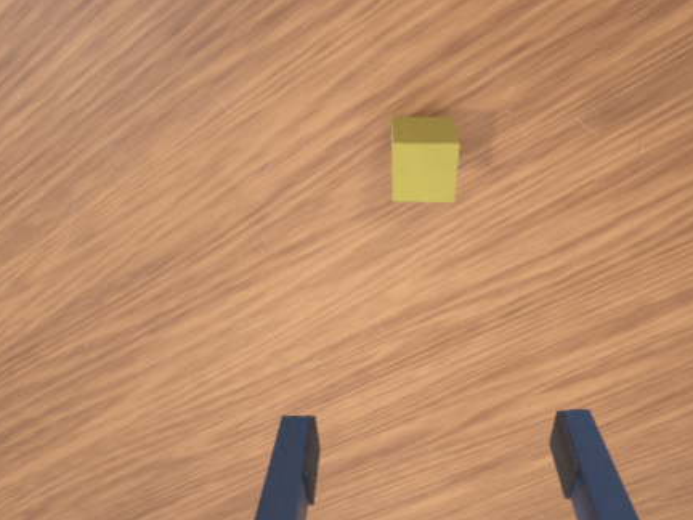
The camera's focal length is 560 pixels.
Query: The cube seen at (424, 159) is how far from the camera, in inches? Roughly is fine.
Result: 9 inches
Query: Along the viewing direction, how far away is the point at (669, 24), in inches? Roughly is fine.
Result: 9 inches
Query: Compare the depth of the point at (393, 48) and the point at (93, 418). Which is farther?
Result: the point at (93, 418)
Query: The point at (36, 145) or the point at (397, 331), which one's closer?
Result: the point at (36, 145)
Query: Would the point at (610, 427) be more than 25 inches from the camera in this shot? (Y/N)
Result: N
